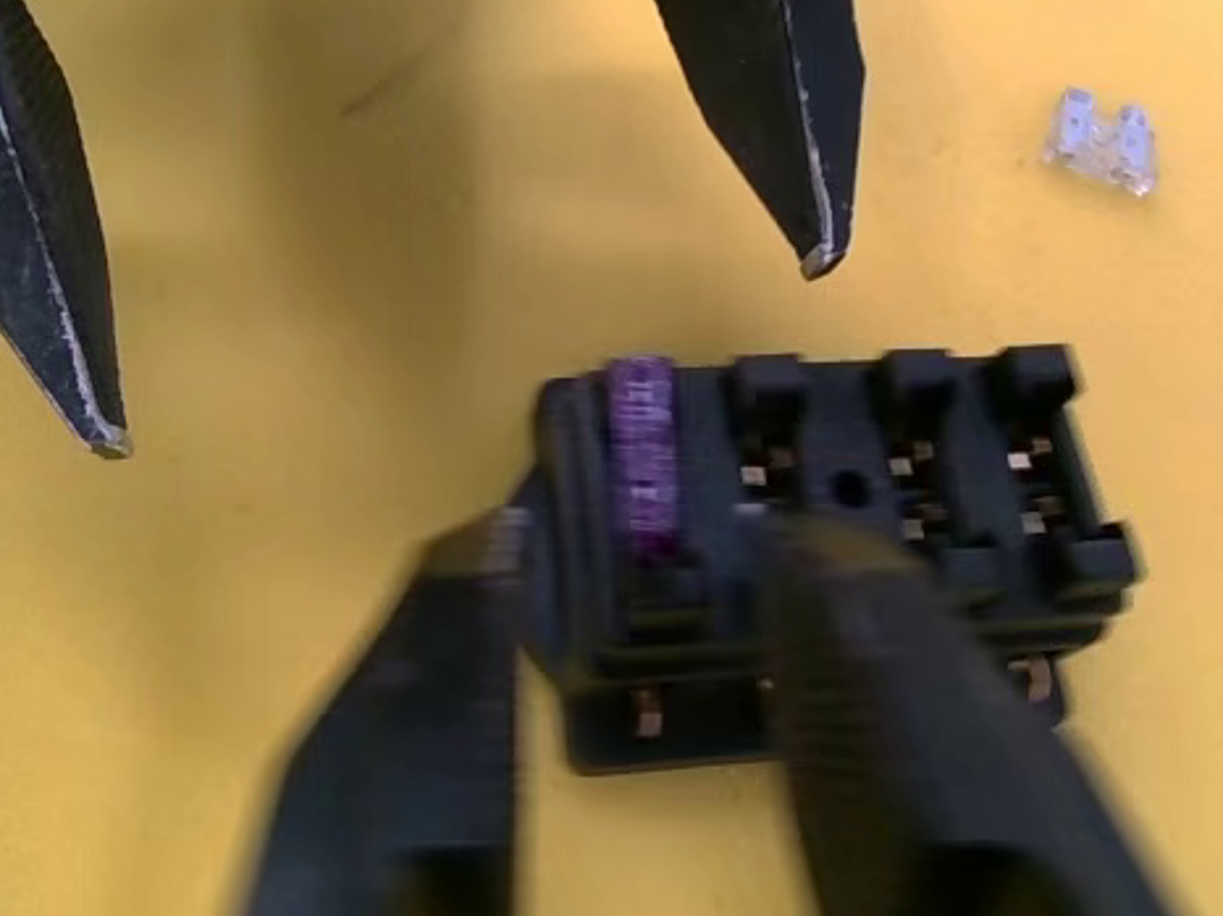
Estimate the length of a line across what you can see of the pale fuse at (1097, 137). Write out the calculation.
Physical size ≈ 2.0 cm
Opposite edges: (1053, 123), (1155, 157)
Apparent size = √((1155 − 1053)² + (157 − 123)²) = 108 px
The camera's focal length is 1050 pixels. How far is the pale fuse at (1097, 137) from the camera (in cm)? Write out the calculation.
Depth = focal length × physical size / apparent size = 1050 × 2.0 / 108 = 19.4 cm
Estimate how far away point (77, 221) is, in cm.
10.8
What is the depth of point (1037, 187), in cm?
18.2
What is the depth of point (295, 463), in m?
0.144
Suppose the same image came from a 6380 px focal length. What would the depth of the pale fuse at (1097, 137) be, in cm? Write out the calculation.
Depth = focal length × physical size / apparent size = 6380 × 2.0 / 108 = 118.1 cm
